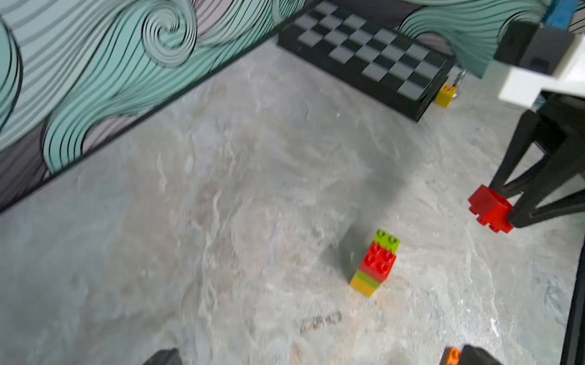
Where in the image can you see a red brick?

(485,203)

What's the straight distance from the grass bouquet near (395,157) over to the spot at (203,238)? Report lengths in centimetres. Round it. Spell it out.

No grass bouquet in view

what is distance of the spot at (463,178) to the camera
Report lengths in centimetres. Round it. Spell it out.

Forty-eight centimetres

